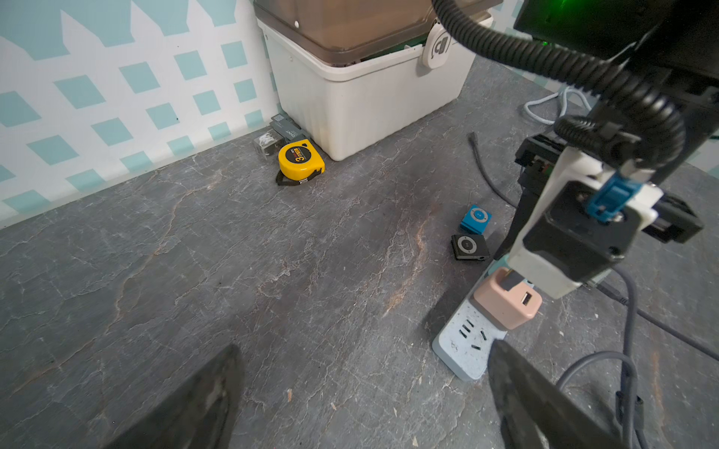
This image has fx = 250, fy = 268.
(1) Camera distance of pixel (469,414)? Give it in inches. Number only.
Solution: 8.7
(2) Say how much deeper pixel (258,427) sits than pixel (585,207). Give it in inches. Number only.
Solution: 3.6
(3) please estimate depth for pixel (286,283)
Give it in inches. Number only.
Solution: 10.8
